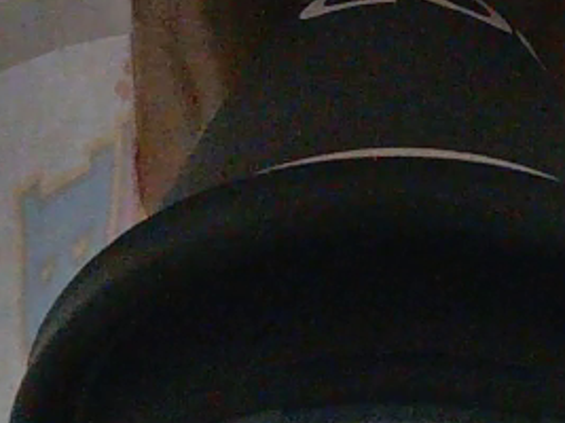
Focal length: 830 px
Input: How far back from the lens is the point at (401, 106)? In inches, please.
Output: 3.8 inches
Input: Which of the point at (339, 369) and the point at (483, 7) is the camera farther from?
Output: the point at (483, 7)
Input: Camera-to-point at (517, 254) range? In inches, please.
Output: 3.0 inches
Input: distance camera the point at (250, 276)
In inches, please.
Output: 3.2 inches
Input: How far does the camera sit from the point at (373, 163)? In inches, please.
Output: 3.1 inches
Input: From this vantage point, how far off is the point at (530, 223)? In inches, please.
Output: 2.9 inches
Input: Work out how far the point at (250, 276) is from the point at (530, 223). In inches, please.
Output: 1.1 inches
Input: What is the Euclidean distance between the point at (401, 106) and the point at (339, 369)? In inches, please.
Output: 1.6 inches
